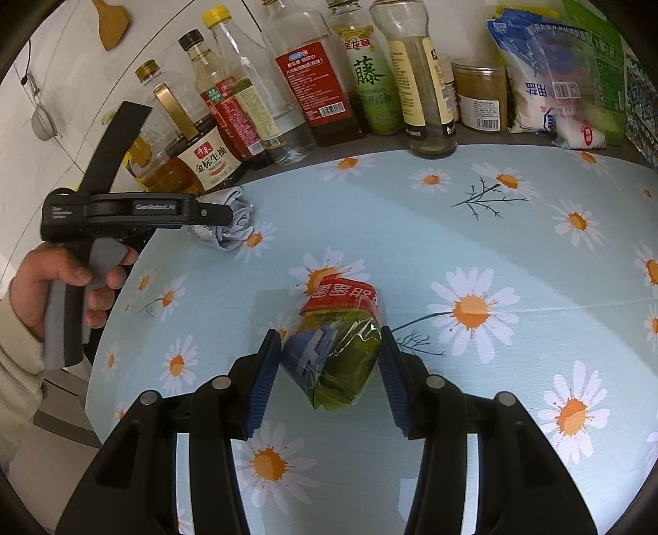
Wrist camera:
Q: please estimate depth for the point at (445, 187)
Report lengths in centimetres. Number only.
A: 19.6
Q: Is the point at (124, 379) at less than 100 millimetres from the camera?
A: No.
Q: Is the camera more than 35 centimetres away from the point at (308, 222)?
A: No.
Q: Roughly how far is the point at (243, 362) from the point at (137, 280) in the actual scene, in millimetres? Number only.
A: 370
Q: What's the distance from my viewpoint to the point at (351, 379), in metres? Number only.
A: 0.099
